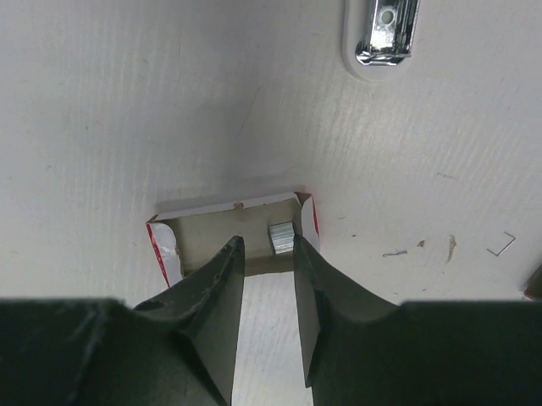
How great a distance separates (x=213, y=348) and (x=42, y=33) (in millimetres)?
136

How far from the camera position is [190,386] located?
2.48 inches

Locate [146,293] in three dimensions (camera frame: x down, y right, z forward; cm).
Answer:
(4.7, -6.7, 17.5)

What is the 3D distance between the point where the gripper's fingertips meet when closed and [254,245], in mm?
14

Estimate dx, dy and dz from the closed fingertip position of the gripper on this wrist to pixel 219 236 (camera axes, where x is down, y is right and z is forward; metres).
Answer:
(-0.003, -0.024, 0.010)

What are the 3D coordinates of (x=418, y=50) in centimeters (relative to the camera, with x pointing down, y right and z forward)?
(-6.3, 5.9, 13.2)

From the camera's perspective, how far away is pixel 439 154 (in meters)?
0.15

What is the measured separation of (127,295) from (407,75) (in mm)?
173

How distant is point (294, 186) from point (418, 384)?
0.403 ft

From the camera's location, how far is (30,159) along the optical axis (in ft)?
0.48

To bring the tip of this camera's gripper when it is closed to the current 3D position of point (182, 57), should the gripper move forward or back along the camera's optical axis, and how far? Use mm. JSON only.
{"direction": "back", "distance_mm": 18}

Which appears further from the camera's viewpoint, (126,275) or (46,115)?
(126,275)

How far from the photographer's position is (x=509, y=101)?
140 millimetres

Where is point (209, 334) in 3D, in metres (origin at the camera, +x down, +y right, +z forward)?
(0.026, -0.013, 0.067)

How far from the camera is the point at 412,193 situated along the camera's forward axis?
15.6 cm

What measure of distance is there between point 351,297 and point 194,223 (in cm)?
9.4

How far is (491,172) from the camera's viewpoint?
0.15 m

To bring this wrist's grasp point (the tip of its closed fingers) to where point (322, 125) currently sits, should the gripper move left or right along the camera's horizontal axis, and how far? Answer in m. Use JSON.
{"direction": "right", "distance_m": 0.023}

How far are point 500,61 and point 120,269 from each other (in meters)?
0.20

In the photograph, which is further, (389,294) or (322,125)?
(389,294)

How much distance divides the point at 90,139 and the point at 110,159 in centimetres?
1.1

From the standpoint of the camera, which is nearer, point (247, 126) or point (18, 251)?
point (247, 126)

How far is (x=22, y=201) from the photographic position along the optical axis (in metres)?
0.15

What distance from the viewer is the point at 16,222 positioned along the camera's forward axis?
15.8 centimetres

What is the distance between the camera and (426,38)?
0.13 meters
